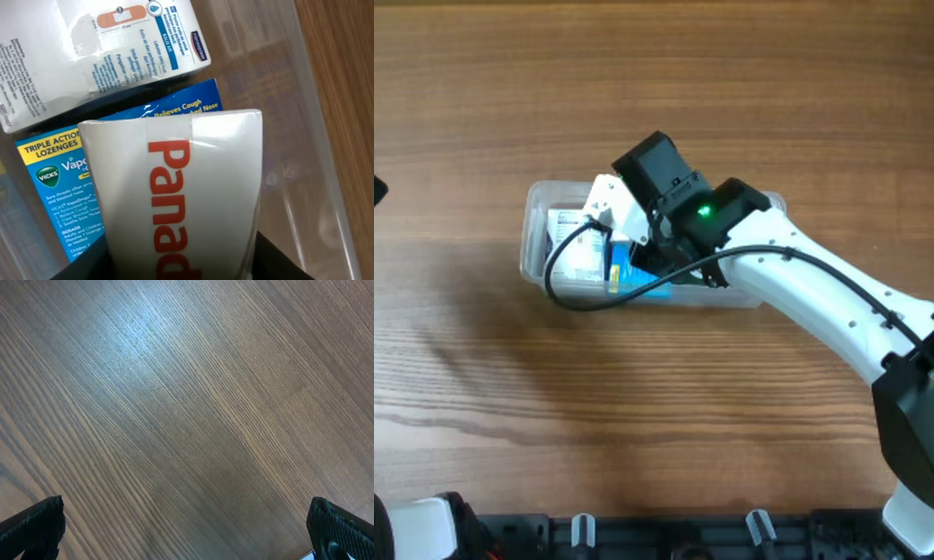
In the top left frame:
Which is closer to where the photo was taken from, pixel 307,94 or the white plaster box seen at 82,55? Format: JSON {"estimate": "white plaster box seen at 82,55"}
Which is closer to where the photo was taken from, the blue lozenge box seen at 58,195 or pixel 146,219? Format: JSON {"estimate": "pixel 146,219"}
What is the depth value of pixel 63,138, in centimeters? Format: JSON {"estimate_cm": 12.9}
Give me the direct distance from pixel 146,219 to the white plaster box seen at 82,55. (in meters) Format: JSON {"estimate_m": 0.091}
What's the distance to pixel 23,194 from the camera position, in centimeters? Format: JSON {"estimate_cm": 15.7}
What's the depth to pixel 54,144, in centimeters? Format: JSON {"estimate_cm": 12.8}
